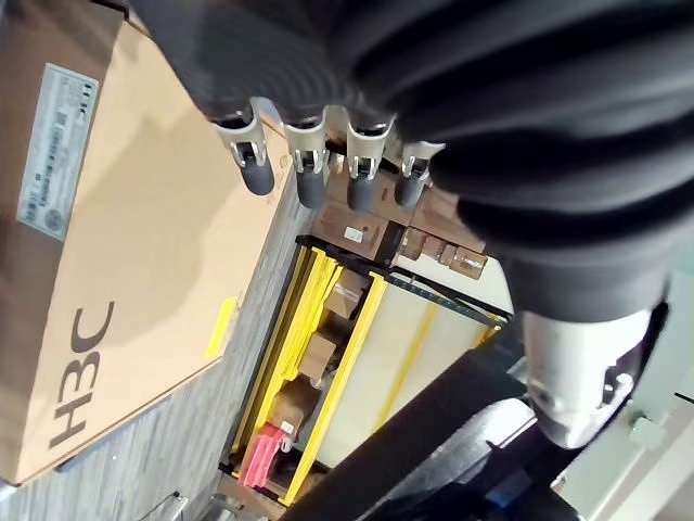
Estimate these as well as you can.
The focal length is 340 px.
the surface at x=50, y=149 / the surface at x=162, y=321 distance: 8.0 inches
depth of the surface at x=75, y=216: 10.3 inches
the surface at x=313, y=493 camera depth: 6.9 inches
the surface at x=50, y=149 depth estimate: 10.0 inches
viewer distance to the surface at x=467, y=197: 2.7 inches
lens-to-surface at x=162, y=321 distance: 15.5 inches
